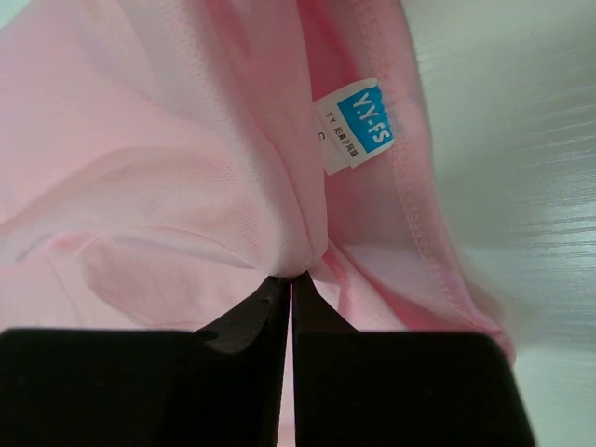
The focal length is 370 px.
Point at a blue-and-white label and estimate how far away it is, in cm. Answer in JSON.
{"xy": [352, 114], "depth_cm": 12.3}
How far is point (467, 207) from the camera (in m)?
0.124
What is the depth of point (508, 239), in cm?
12.3
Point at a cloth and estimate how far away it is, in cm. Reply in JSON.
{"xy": [164, 182], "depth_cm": 17.4}
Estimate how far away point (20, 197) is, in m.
0.244
